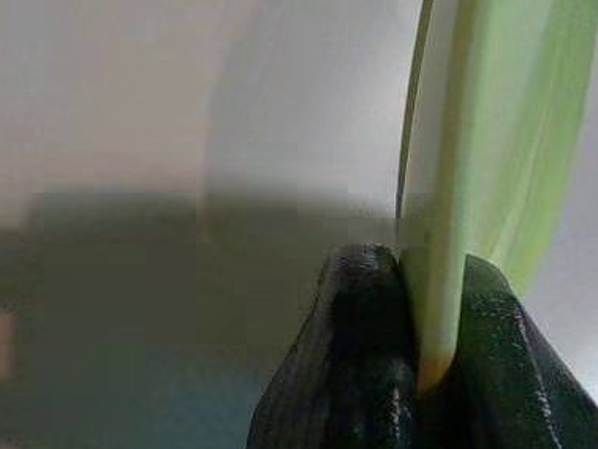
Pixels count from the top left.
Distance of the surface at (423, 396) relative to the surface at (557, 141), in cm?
18.5 centimetres
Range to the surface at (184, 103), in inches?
9.1 inches
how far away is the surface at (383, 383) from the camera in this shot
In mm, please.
62 millimetres
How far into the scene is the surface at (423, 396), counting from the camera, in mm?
68 millimetres
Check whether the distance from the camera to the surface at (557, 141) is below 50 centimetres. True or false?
True
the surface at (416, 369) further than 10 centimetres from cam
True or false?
False
